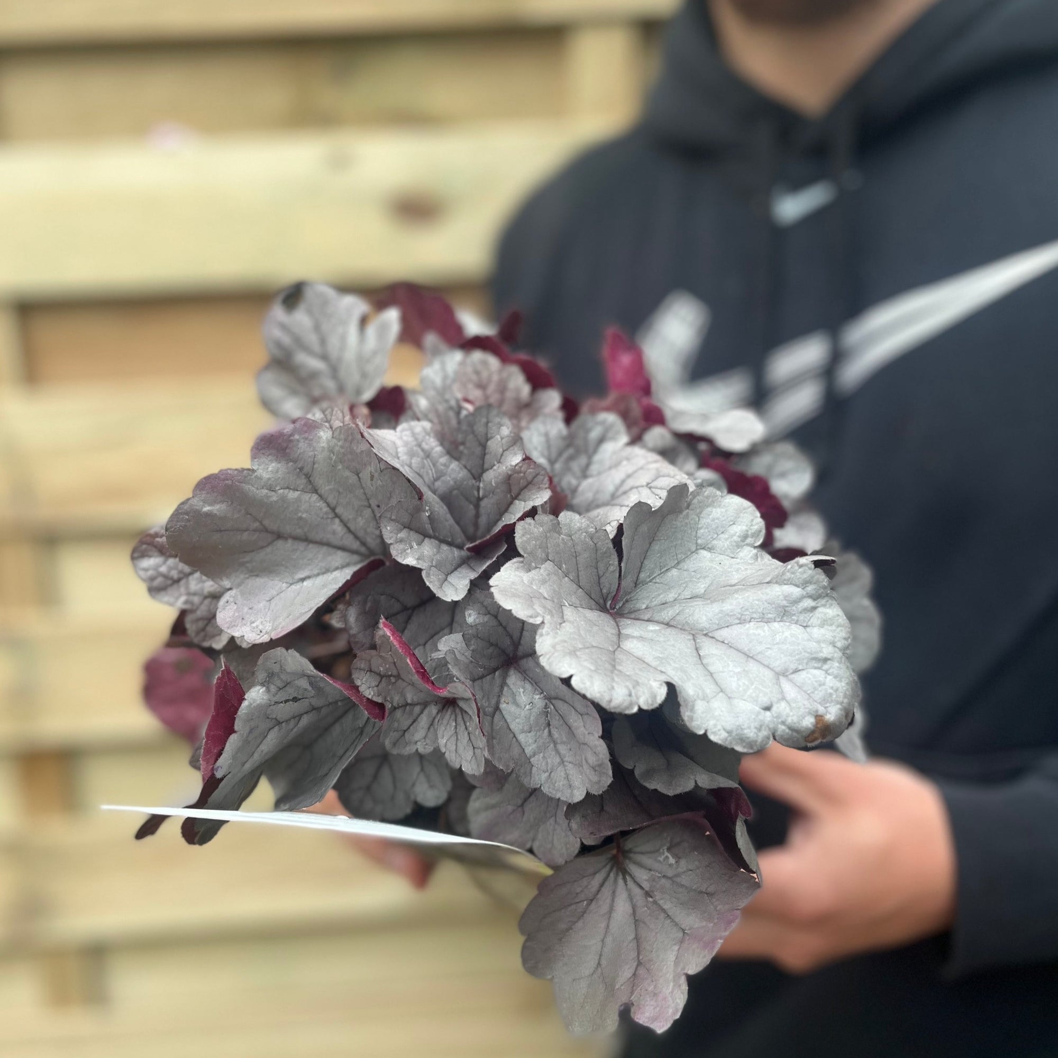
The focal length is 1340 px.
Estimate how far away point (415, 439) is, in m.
0.47
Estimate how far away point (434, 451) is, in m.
0.47
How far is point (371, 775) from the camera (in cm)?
47.9
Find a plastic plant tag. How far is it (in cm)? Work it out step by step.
Pixel: (373, 829)
Endpoints: (107, 804), (548, 867)
Size in pixels = √((548 - 107)² + (867 - 804)²) = 445 px
True size ≈ 14.9 cm
Distance = focal length · true size / size in pixels = 1340 · 14.9 / 445 = 44.9 cm
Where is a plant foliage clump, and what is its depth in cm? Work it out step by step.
Pixel: (508, 627)
Endpoints: (254, 458), (746, 802)
Size in pixels = √((746 - 254)² + (802 - 458)²) = 600 px
True size ≈ 20.5 cm
Distance = focal length · true size / size in pixels = 1340 · 20.5 / 600 = 45.8 cm
